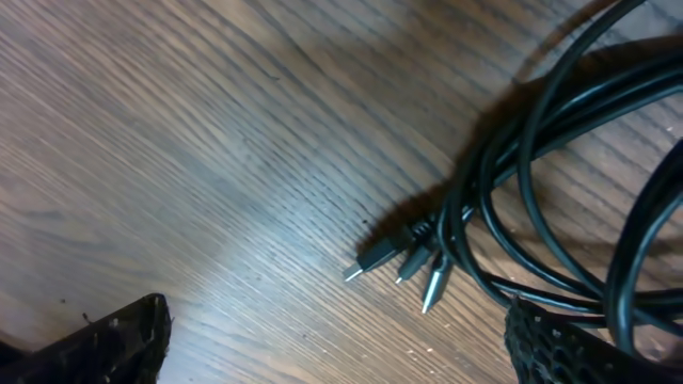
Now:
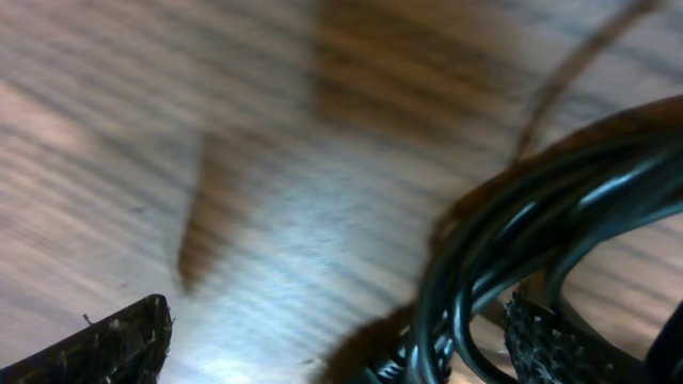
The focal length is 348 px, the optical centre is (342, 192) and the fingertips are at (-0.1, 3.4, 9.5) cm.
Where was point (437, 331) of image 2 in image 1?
[467, 197]
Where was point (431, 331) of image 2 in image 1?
[462, 196]
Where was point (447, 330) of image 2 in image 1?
[474, 197]
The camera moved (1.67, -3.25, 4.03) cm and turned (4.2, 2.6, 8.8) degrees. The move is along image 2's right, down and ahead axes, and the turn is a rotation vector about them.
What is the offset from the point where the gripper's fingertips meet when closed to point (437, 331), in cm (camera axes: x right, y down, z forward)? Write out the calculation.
Match in image 1: (467, 197)
Lens distortion: small
With the camera's turn undone = (467, 197) rotated by (-4.2, -2.6, -8.8) degrees = (451, 204)
Shift in y = 204 − 331 = -127 px
Pixels from centre = 204 − 192 = 12 px
Depth = (focal length × move down − pixels from centre × move ahead) / shift = (348 × (-3.25) − 12 × 4.03) / (-127) = (-1131 − 48.36) / (-127) = -1179.36 / (-127) = 9.3 cm
Right of the camera = (x − centre x) × depth / focal length = (437 − 342) × 9.3 / 348 = 2.5 cm
Down from the camera = (y − centre y) × depth / focal length = (331 − 192) × 9.3 / 348 = 3.7 cm
From the fingertips = (right, down, depth) − fingertips = (2.5, 3.7, 9.3) − (-0.1, 3.4, 9.5) = (2.6, 0.3, -0.2) cm
Is that point where the fingertips would close? maybe
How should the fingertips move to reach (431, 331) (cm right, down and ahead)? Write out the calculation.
Match in image 1: (462, 196)
Lens distortion: small
With the camera's turn undone = (462, 196) rotated by (-4.2, -2.6, -8.8) degrees = (446, 204)
Shift in y = 204 − 331 = -127 px
Pixels from centre = 204 − 192 = 12 px
Depth = (focal length × move down − pixels from centre × move ahead) / shift = (348 × (-3.25) − 12 × 4.03) / (-127) = (-1131 − 48.36) / (-127) = -1179.36 / (-127) = 9.3 cm
Right of the camera = (x − centre x) × depth / focal length = (431 − 342) × 9.3 / 348 = 2.4 cm
Down from the camera = (y − centre y) × depth / focal length = (331 − 192) × 9.3 / 348 = 3.7 cm
From the fingertips = (right, down, depth) − fingertips = (2.4, 3.7, 9.3) − (-0.1, 3.4, 9.5) = (2.5, 0.3, -0.2) cm
Is that point where the fingertips would close? maybe
